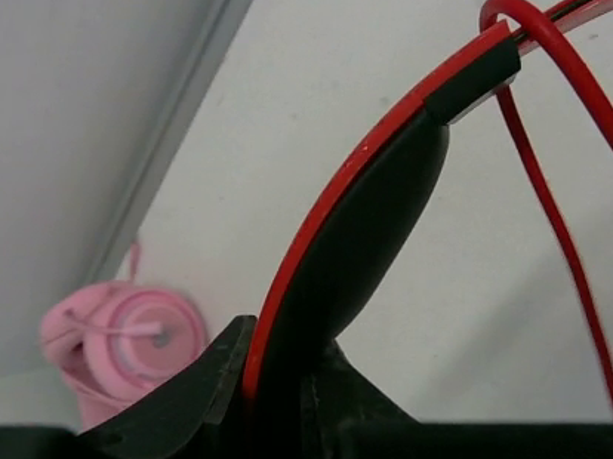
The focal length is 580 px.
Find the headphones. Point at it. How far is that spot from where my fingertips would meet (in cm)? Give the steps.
Where the fingertips would meet: pixel (277, 327), depth ≈ 14.9 cm
Headphones: pixel (120, 336), depth ≈ 47.8 cm
Forward = object depth - fingertip depth = 47.8 - 14.9 = 32.9 cm
Right of the fingertips ≈ -14.3 cm
Down from the fingertips ≈ 4.4 cm
Straight-line distance = sqrt(forward^2 + right^2 + down^2) = sqrt(32.9^2 + (-14.3)^2 + 4.4^2) = 36.1 cm
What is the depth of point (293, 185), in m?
0.475
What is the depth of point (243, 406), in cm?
10.4
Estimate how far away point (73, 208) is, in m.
0.625
